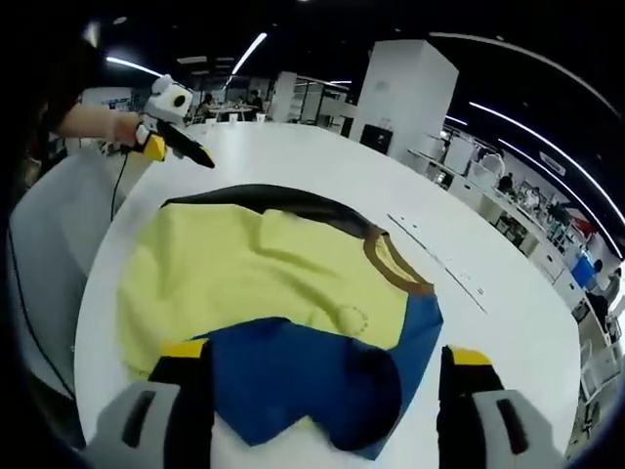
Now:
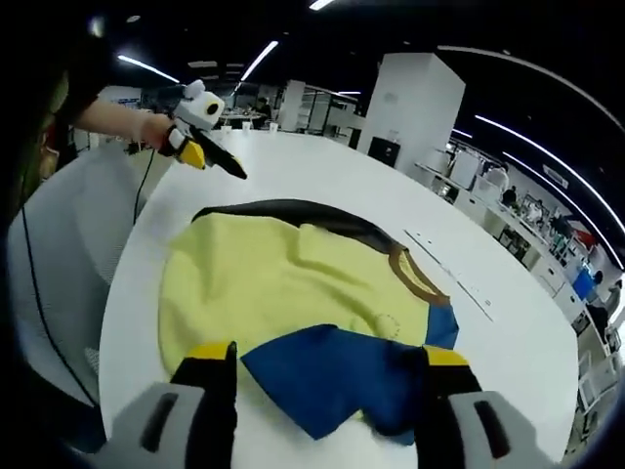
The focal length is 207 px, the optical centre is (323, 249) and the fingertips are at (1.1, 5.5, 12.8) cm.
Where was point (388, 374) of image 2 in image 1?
[345, 377]
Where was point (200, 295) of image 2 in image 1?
[157, 290]
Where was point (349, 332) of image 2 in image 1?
[303, 327]
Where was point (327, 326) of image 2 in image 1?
[277, 320]
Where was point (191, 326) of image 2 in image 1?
[147, 323]
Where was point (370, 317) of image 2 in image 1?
[331, 309]
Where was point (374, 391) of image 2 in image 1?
[327, 396]
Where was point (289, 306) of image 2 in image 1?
[245, 299]
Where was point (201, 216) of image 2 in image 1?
[161, 208]
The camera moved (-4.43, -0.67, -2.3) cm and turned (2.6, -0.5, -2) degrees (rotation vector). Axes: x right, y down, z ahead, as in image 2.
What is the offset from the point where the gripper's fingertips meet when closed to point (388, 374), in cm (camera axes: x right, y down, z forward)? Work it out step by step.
In image 1: (345, 377)
Lens distortion: too large to triangulate
Estimated depth ≈ 15.7 cm
Right of the camera ≈ 5.9 cm
Down from the camera ≈ 11.5 cm
From the fingertips = (right, down, depth) - fingertips = (5.9, 11.5, 15.7) - (1.1, 5.5, 12.8) = (4.8, 6.0, 2.9) cm
Between the fingers? no
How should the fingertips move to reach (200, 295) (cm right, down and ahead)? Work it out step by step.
In image 1: (157, 290)
Lens distortion: too large to triangulate
Estimated depth ≈ 18.6 cm
Right of the camera ≈ -13.0 cm
Down from the camera ≈ 4.9 cm
From the fingertips = (right, down, depth) - fingertips = (-13.0, 4.9, 18.6) - (1.1, 5.5, 12.8) = (-14.1, -0.6, 5.8) cm
Between the fingers? no
